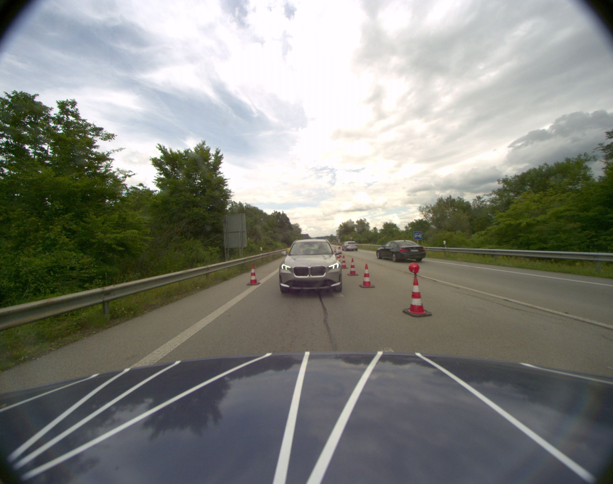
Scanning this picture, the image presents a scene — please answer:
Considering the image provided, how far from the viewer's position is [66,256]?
6.20m

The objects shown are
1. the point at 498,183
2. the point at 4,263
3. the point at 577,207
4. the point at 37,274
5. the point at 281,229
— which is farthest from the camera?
the point at 498,183

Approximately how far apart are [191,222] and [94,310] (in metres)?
13.3

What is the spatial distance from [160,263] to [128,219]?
3.31 m

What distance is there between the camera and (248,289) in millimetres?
7786

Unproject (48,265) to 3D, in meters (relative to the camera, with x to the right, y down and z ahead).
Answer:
(-6.14, 0.50, 5.10)

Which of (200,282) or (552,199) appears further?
(552,199)

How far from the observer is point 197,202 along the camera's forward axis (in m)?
13.9

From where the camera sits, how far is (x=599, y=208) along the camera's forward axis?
12.2 m

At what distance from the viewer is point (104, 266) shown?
687cm

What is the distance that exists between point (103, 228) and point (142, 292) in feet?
9.43

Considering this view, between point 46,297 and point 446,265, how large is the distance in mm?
16214

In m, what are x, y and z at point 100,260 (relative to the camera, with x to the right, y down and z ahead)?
(-6.77, 0.52, 7.02)

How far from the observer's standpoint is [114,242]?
6343 millimetres

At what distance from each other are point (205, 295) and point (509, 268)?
1353 centimetres

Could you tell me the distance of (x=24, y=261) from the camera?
516 cm

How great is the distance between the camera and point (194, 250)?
1199 cm

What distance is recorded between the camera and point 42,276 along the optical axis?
478 centimetres

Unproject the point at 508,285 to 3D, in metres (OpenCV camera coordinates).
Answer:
(6.64, 1.36, 7.13)

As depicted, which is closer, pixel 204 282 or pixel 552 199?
pixel 204 282

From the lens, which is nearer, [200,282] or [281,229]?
[200,282]

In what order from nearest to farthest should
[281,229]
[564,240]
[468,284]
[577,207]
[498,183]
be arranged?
[468,284] → [564,240] → [577,207] → [281,229] → [498,183]

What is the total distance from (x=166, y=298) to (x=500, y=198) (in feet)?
225
